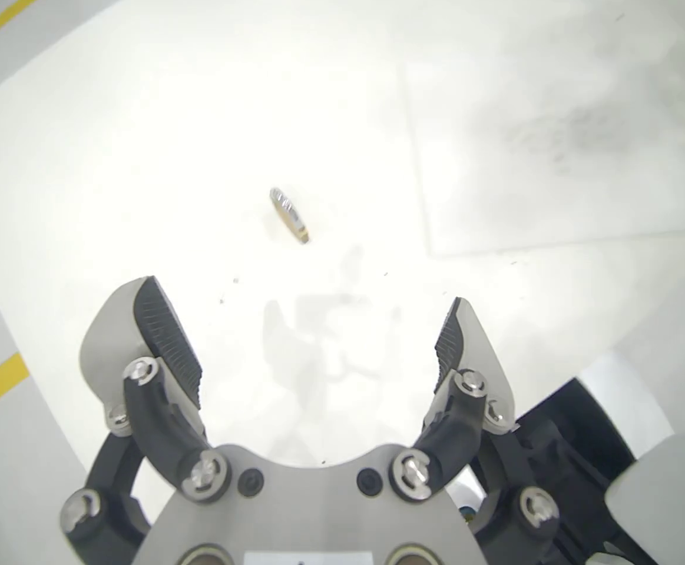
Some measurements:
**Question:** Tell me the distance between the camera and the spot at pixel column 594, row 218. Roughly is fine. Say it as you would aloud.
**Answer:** Twenty-nine centimetres.

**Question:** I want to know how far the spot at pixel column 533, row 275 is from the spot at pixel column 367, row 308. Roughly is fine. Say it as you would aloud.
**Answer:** Sixteen centimetres.

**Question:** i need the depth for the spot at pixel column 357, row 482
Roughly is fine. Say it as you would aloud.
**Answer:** Six centimetres.

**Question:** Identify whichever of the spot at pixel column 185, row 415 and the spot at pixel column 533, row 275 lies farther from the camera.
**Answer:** The spot at pixel column 533, row 275.

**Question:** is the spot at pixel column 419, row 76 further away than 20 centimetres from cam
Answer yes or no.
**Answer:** Yes.

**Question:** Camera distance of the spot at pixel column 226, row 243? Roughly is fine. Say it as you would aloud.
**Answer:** Twenty-six centimetres.

